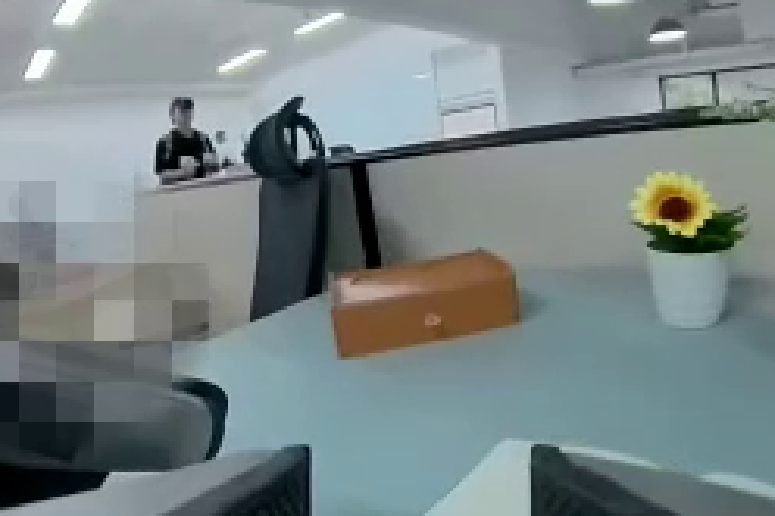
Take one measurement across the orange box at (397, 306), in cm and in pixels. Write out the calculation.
Physical size ≈ 23.6 cm
Endpoints: (333, 319), (514, 283)
Size in the image = √((514 - 333)² + (319 - 283)²) = 185 px
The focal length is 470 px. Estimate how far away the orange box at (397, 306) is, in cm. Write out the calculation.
Depth = focal length × physical size / size in the image = 470 × 23.6 / 185 = 60.0 cm
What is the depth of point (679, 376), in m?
0.419
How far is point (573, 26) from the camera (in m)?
5.476
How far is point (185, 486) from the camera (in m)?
0.076
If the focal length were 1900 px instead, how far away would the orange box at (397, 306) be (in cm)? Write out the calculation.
Depth = focal length × physical size / size in the image = 1900 × 23.6 / 185 = 242.4 cm
